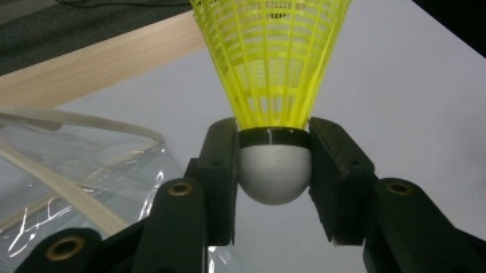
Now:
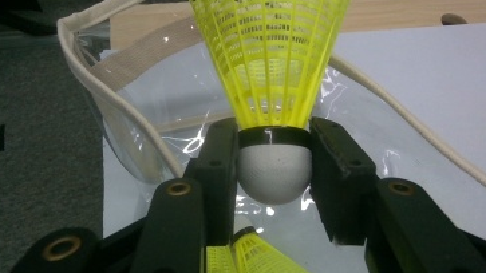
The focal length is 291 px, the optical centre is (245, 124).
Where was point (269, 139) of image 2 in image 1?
moved
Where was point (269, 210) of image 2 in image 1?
hidden
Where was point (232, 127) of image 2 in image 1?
on the gripper
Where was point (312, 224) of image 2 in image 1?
hidden
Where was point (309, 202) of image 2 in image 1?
hidden
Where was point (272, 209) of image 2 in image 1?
hidden
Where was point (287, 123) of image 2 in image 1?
moved
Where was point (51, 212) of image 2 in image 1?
out of view
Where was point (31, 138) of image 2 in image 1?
out of view
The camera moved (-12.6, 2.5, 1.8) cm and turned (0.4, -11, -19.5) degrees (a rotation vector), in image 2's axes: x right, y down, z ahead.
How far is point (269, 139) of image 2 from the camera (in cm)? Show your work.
In image 1: it moved, so can't triangulate
Depth by eye ≈ 9.3 cm
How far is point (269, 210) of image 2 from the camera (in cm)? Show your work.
In image 1: hidden, so can't triangulate
Depth by eye ≈ 29.0 cm
